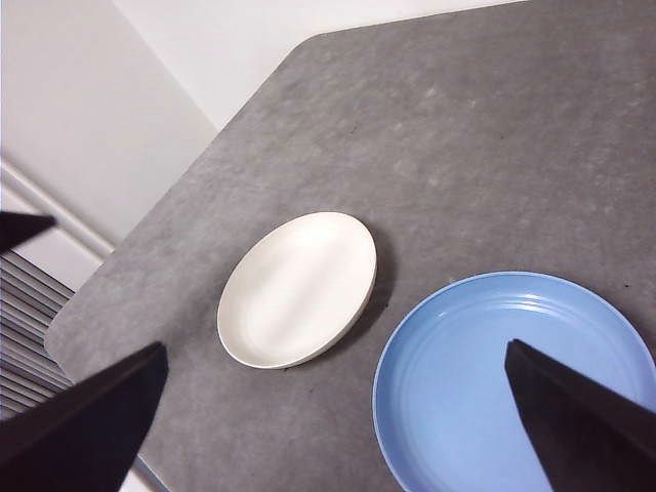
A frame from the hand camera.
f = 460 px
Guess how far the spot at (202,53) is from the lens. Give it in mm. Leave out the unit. 1196
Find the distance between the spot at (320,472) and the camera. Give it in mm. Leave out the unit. 387
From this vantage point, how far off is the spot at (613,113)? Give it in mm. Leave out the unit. 474
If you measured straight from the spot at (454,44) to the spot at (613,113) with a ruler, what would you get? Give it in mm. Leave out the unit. 299
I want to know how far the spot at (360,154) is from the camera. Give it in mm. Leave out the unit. 641
